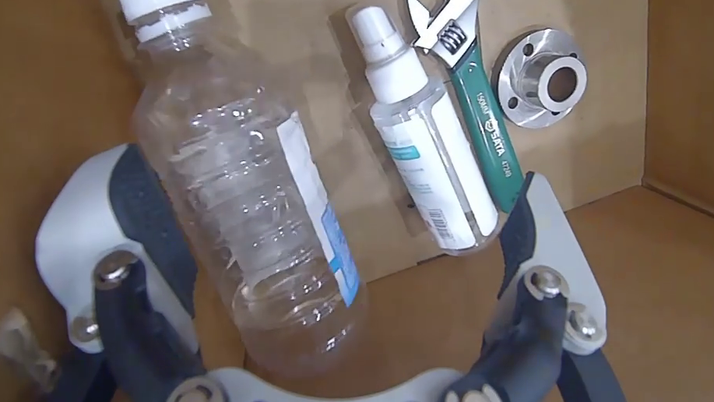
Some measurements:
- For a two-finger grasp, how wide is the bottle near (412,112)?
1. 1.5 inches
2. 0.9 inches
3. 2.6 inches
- 1
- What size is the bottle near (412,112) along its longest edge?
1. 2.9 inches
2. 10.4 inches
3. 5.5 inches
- 3
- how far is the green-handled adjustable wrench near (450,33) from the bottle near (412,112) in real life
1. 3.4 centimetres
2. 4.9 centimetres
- 2
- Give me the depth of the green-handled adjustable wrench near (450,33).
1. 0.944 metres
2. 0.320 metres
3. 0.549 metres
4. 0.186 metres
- 4
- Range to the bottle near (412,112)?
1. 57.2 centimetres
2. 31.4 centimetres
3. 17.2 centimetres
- 3
